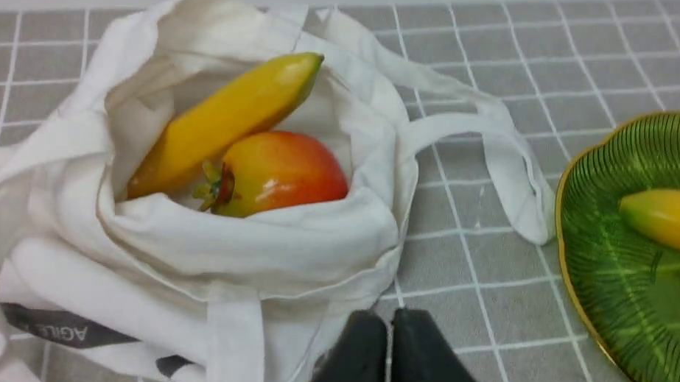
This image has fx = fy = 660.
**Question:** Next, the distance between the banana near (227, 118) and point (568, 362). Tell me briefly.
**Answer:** The actual distance between the banana near (227, 118) and point (568, 362) is close to 236 millimetres.

